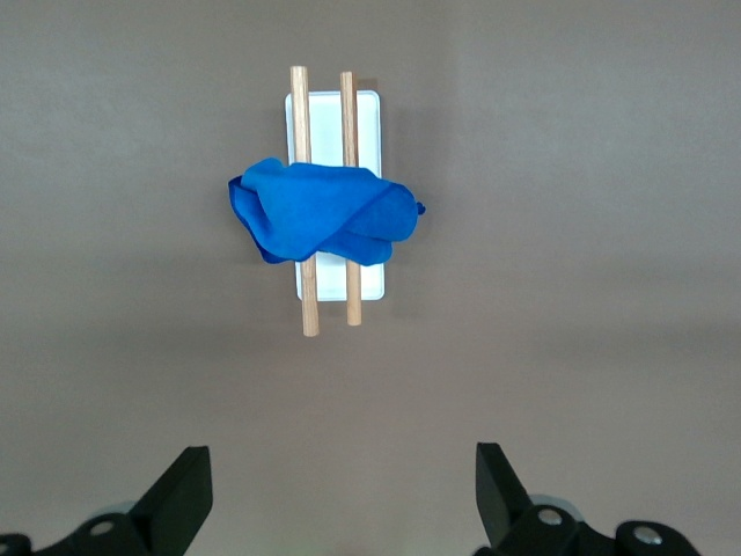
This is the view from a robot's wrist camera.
What is the depth value of the blue cloth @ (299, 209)?
A: 261 millimeters
B: 389 millimeters
B
Shift the hand to face the blue cloth: how much over and up or down?
A: 55 millimeters to the right, 106 millimeters down
B: 55 millimeters to the right, 106 millimeters up
C: 55 millimeters to the left, 106 millimeters up
D: 55 millimeters to the left, 106 millimeters down
C
